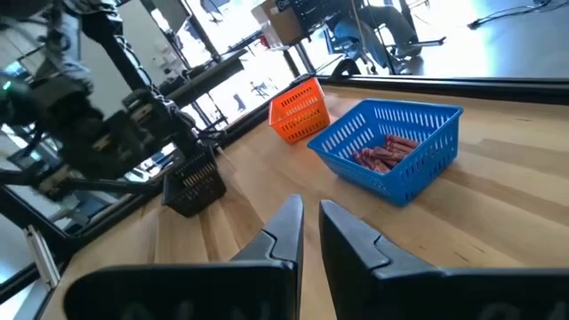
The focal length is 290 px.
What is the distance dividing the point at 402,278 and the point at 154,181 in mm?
741

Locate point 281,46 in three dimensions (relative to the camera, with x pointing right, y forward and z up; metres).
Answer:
(-0.075, 2.355, 0.926)

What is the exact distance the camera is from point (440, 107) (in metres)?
0.30

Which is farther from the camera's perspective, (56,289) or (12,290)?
(12,290)

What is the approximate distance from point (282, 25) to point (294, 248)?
7.988 ft

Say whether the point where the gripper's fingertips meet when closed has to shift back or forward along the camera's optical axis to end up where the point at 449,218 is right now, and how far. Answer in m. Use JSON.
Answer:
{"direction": "forward", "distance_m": 0.149}

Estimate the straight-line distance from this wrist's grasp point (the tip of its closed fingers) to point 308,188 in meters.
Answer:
0.30

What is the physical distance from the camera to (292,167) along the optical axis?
47.7 cm

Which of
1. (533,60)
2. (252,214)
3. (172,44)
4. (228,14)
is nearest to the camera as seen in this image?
(252,214)

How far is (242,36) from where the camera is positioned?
10.744ft

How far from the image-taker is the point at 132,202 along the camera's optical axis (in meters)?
0.70

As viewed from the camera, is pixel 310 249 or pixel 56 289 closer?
pixel 310 249

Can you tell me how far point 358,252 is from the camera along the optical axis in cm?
6.7

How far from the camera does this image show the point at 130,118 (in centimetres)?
39.5

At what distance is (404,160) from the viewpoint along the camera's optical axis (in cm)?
26.0

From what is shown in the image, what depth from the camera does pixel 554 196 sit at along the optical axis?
22.6 cm

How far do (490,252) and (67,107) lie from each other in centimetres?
47.7

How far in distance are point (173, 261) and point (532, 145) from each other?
46.4 cm

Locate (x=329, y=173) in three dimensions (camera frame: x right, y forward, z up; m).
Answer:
(0.055, 0.410, -0.019)

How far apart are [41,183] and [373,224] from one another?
0.39m

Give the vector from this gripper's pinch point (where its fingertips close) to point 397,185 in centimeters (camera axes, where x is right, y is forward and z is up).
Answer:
(8.9, 16.0, -0.5)

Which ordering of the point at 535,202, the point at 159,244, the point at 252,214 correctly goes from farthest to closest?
the point at 159,244 → the point at 252,214 → the point at 535,202

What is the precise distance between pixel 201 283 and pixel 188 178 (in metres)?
0.62

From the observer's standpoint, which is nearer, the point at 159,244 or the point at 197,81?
the point at 159,244

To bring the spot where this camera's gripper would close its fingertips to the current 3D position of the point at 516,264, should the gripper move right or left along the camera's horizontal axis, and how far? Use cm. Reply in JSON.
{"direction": "right", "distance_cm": 14.9}

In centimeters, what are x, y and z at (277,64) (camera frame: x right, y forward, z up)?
(-15.0, 340.0, 112.7)

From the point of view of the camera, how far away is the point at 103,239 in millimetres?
649
